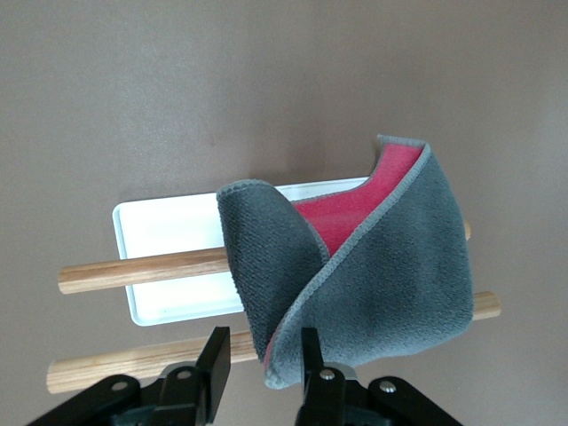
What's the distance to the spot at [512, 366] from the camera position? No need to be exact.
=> 372 mm from the camera.
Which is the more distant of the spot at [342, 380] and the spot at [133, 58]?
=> The more distant is the spot at [133, 58].
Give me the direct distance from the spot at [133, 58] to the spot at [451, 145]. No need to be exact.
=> Straight line: 282 mm.
